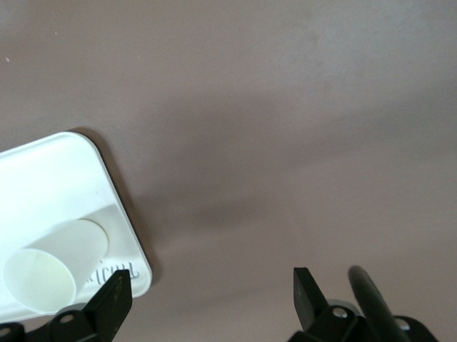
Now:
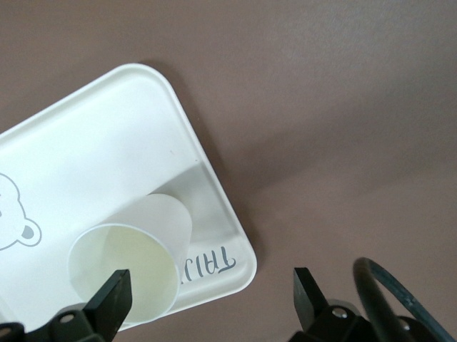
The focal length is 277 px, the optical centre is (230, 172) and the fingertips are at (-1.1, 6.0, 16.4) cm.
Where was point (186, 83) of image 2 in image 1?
[109, 147]
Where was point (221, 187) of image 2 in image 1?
[129, 222]
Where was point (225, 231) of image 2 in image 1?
[132, 252]
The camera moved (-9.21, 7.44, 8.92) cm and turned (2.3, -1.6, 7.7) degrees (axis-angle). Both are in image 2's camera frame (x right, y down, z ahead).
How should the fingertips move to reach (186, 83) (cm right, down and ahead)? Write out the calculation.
In image 1: (109, 147)
Lens distortion: small
With the camera's turn undone = (109, 147) rotated by (-2.3, 1.6, -7.7) degrees = (117, 174)
Parallax in y = 174 − 83 = 91 px
Pixels from centre = 174 − 172 = 2 px
Depth = (focal length × move down − pixels from centre × move ahead) ÷ parallax = (277 × 7.44 − 2 × 8.92) ÷ 91 = (2060.88 − 17.84) ÷ 91 = 2043.04 ÷ 91 = 22.5 cm
Right of the camera = (x − centre x) × depth ÷ focal length = (186 − 230) × 22.5 ÷ 277 = -3.6 cm
Down from the camera = (y − centre y) × depth ÷ focal length = (83 − 172) × 22.5 ÷ 277 = -7.2 cm
Offset = (right, down, depth) − fingertips = (-3.6, -7.2, 22.5) − (-1.1, 6.0, 16.4) = (-2.5, -13.2, 6.1) cm
Between the fingers? no
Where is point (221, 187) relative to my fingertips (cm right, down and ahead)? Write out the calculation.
In image 1: (129, 222)
Lens distortion: small
With the camera's turn undone = (129, 222) rotated by (-2.3, 1.6, -7.7) degrees = (145, 246)
Parallax in x = 145 − 221 = -76 px
Pixels from centre = 145 − 230 = -85 px
Depth = (focal length × move right − pixels from centre × move ahead) ÷ parallax = (277 × (-9.21) − (-85) × 8.92) ÷ (-76) = (-2551.17 − (-758.2)) ÷ (-76) = -1792.97 ÷ (-76) = 23.6 cm
Right of the camera = (x − centre x) × depth ÷ focal length = (221 − 230) × 23.6 ÷ 277 = -0.8 cm
Down from the camera = (y − centre y) × depth ÷ focal length = (187 − 172) × 23.6 ÷ 277 = 1.3 cm
Offset = (right, down, depth) − fingertips = (-0.8, 1.3, 23.6) − (-1.1, 6.0, 16.4) = (0.3, -4.7, 7.2) cm
Between the fingers? no
